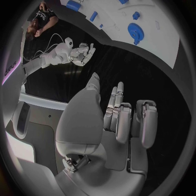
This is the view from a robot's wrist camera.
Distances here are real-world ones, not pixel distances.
the point at (101, 46) distance from the point at (68, 66):
0.867 metres.
est. distance the point at (69, 80) to the point at (80, 71):
0.348 metres.
depth order the point at (69, 80) vs the point at (101, 46) - farther:
The point at (69, 80).
the point at (80, 40) distance to camera:
0.759 metres.
the point at (80, 71) camera range:
1.295 metres.
depth at the point at (112, 44):
0.390 metres.
depth to the point at (88, 66):
1.323 metres.
the point at (68, 66) observed depth:
1.079 metres.
